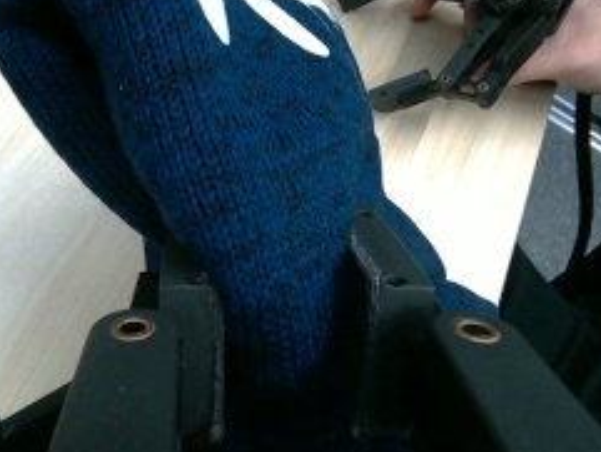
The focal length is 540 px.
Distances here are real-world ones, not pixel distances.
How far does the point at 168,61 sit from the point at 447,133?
1.064 feet

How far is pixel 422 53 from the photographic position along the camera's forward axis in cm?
40.1

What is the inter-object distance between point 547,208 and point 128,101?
1450 mm

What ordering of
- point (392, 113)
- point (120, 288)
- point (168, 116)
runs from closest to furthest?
point (168, 116)
point (120, 288)
point (392, 113)

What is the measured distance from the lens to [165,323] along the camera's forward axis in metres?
0.071

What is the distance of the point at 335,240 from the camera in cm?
9.2

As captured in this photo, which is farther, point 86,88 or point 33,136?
point 33,136

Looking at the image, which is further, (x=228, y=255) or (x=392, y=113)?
(x=392, y=113)

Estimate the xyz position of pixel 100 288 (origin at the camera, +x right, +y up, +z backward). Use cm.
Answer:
(-10.0, -3.1, -26.1)

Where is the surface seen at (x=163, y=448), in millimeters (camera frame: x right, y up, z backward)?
(-13, -21, -51)

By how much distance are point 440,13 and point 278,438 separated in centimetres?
40.1

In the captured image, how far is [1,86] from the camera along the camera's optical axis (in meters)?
0.278

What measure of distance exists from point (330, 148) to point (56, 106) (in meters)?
0.049

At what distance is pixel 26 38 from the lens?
0.281 feet

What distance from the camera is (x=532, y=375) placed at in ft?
0.221

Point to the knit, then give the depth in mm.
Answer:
(258,136), 87 mm

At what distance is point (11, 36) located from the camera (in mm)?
85

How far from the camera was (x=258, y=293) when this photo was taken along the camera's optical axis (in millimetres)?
82
